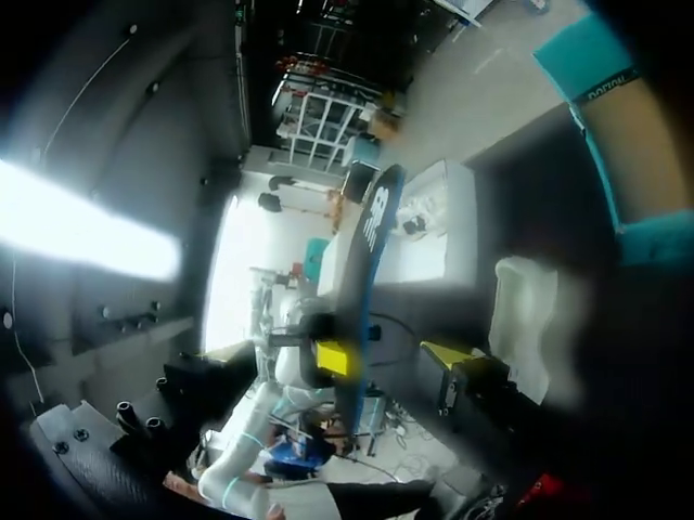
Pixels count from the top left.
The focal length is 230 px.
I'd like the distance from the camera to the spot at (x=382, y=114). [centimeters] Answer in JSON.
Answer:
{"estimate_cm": 275.6}
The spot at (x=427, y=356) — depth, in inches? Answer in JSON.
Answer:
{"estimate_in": 3.7}
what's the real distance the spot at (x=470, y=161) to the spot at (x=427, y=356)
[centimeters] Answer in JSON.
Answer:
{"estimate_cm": 57.6}
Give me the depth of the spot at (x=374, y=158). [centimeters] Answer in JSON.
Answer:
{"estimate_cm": 343.4}
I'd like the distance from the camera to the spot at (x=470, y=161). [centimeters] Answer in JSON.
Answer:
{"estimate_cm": 48.2}
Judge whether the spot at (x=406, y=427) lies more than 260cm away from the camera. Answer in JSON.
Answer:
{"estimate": false}
